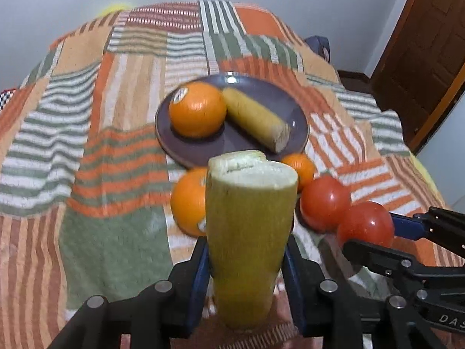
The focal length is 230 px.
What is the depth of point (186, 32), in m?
0.42
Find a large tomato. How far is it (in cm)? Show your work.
Location: (325, 199)
Edges: (308, 225), (337, 180)
Size in pixels = sqrt((337 - 308)^2 + (225 - 180)^2) = 54 px
True size ≈ 4.9 cm
Distance from the camera = focal length * true size / size in pixels = 230 * 4.9 / 54 = 20.9 cm
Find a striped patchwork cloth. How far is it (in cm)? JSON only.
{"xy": [60, 211], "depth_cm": 16.7}
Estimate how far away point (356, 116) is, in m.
0.37
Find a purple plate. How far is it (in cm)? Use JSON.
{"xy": [192, 153], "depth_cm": 25.2}
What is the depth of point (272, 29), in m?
0.52
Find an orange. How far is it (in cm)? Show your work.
Location: (197, 108)
Edges: (168, 109), (226, 109)
Size in pixels = 226 - 168 = 58 px
True size ≈ 6.5 cm
Distance from the camera = focal length * true size / size in pixels = 230 * 6.5 / 58 = 25.8 cm
